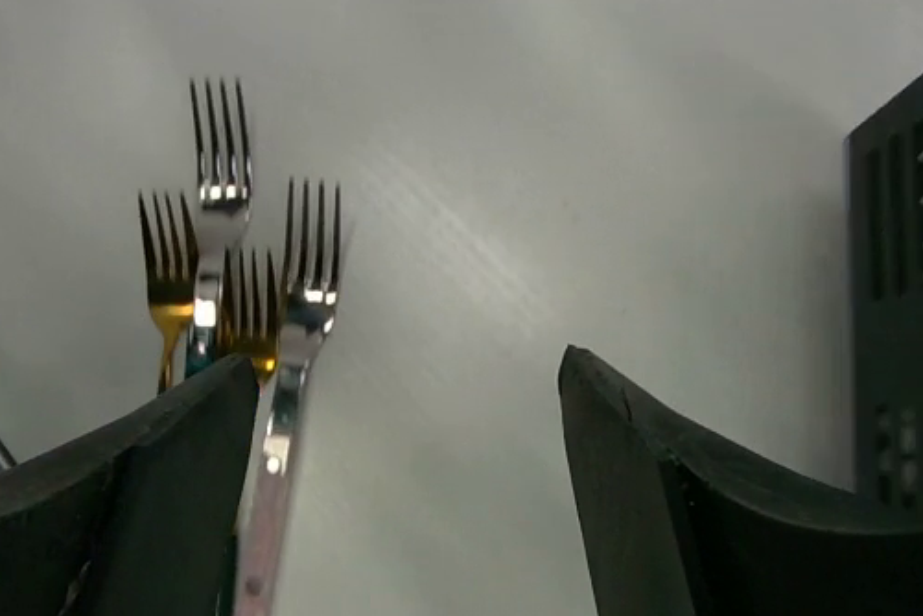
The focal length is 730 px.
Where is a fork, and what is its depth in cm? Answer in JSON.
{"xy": [168, 260], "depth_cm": 30.3}
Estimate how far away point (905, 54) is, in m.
0.296
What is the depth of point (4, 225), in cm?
31.7
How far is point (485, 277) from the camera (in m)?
0.295
